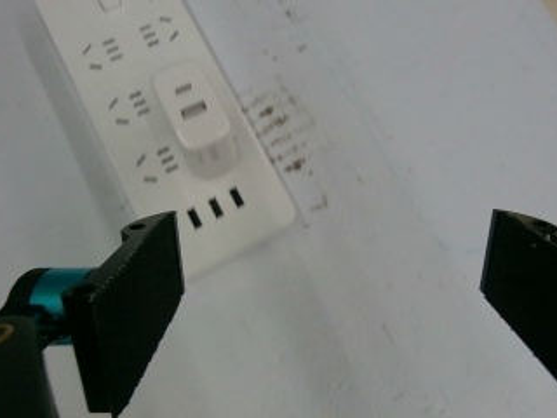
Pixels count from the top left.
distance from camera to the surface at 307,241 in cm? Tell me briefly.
Estimated at 25.8 centimeters.
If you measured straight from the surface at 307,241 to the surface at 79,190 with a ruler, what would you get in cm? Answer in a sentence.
That's roughly 15.6 centimeters.
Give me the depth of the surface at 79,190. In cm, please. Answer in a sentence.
It's about 25.5 centimeters away.
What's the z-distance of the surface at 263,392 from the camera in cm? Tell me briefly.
Somewhere near 23.5 centimeters.
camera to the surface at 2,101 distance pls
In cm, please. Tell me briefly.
26.4 centimeters from the camera.
